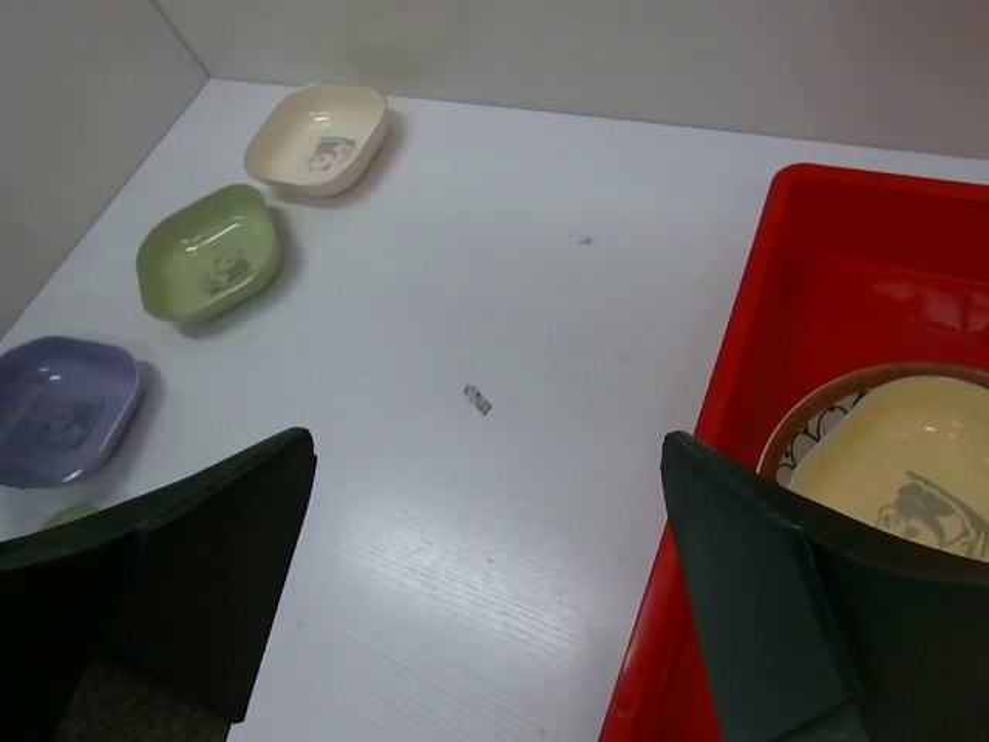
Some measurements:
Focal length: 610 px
If this picture were projected onto a translucent screen, which side would the round brown-rimmed plate located at <804, 408> be on for someone watching from behind it: right or left?
left
Which vertical line of a 3x3 composition grid lies closer to the red plastic bin located at <866, 265>: right or left?
right
Would swinging the camera left bring the round brown-rimmed plate located at <804, 408> closer to the middle of the image?
no
